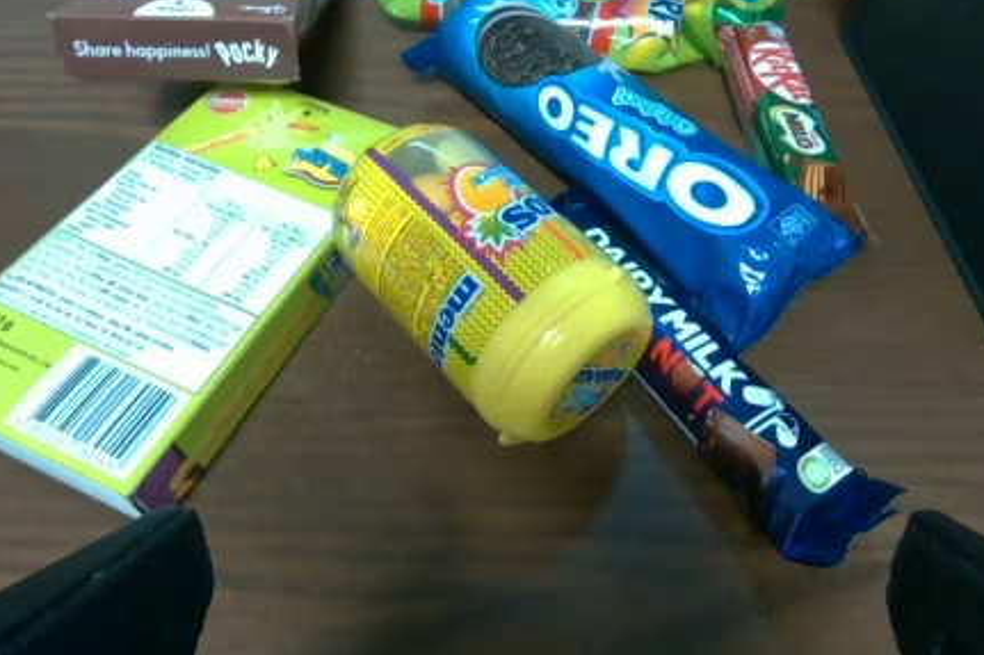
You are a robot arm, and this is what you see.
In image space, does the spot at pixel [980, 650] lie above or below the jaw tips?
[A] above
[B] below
B

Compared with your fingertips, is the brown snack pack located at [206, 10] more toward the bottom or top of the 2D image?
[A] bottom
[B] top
B

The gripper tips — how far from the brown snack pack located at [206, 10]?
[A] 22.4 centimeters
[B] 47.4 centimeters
A

